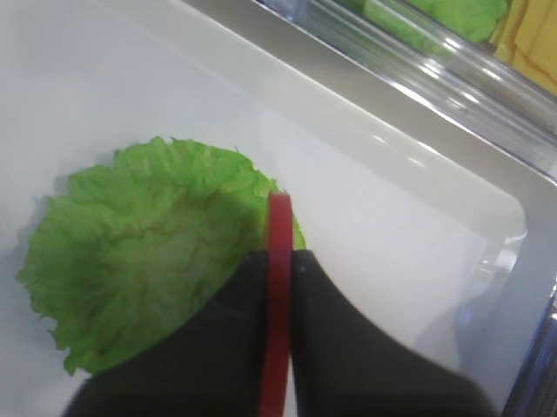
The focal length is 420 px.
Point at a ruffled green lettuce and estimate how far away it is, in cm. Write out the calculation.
Pixel: (138, 278)
Edge pixels: (31, 304), (265, 175)
Apparent size = √((265 − 31)² + (304 − 175)²) = 267 px
Actual size ≈ 11.4 cm
Depth = focal length × actual size ÷ apparent size = 420 × 11.4 ÷ 267 = 17.9 cm
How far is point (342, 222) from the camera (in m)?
0.227
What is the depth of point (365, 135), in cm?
23.2
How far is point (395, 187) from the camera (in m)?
0.234
